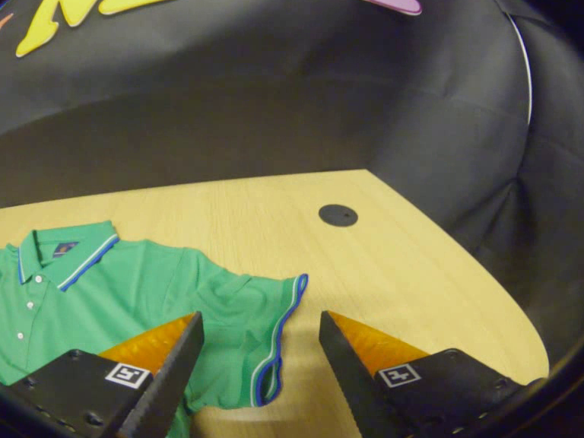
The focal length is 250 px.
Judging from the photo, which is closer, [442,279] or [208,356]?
[208,356]

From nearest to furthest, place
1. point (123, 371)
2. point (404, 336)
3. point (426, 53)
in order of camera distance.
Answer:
point (123, 371), point (404, 336), point (426, 53)

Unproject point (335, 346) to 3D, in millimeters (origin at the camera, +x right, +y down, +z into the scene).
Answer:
(27, 82, 119)

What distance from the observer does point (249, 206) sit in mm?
341

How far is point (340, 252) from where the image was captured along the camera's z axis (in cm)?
27.3

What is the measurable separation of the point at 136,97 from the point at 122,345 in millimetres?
321

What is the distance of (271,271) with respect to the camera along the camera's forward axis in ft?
0.80

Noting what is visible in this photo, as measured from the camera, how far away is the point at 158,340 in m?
0.10

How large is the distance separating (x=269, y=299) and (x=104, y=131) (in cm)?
33.9

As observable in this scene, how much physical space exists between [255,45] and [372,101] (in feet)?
0.69

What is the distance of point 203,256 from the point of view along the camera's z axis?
9.52 inches

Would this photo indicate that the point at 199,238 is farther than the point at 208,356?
Yes

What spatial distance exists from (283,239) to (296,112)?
0.695ft

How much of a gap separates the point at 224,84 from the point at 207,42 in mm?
73

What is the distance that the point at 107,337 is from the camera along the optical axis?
13.3cm

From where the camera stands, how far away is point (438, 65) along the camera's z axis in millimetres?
283

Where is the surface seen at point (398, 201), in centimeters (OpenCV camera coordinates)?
(18.3, -3.3, 38.4)

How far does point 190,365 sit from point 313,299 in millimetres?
136

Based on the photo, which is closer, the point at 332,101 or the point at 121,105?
the point at 121,105

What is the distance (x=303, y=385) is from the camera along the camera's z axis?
14.3 cm

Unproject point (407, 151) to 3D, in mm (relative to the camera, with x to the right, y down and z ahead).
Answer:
(225, -142, 412)

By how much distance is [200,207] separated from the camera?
1.072ft

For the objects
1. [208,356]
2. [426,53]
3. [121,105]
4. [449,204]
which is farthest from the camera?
[449,204]
